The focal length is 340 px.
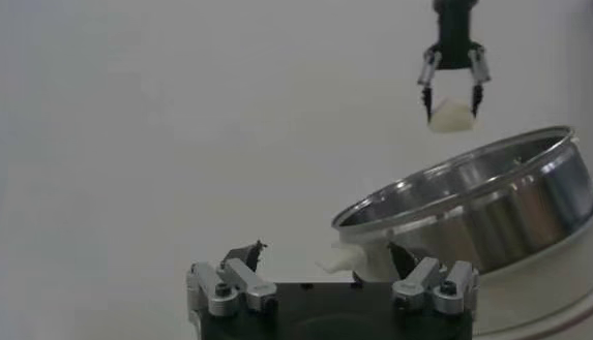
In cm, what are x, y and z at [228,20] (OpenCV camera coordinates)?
(-14.4, -31.8, 72.6)

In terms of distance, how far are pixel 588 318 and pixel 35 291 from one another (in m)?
0.861

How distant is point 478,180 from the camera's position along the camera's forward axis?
0.489 metres

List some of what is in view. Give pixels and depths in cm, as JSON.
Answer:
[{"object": "bun", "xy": [452, 116], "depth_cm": 52.2}]

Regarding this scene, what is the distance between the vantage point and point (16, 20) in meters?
0.665

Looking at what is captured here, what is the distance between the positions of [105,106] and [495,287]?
72.1cm

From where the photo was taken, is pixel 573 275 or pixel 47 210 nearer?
pixel 573 275

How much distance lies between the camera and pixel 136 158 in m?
0.697

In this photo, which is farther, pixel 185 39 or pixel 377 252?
pixel 185 39

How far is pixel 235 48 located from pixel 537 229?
640 millimetres

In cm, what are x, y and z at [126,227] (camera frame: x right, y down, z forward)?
(-34.1, 11.6, 69.3)

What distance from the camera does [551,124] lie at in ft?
2.804

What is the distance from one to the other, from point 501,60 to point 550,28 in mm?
180

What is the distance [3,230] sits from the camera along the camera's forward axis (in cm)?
66.4

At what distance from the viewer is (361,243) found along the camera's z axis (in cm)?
34.5

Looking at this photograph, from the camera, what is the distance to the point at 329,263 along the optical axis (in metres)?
0.355

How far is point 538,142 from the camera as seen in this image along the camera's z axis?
401mm

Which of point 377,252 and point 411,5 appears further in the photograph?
point 411,5
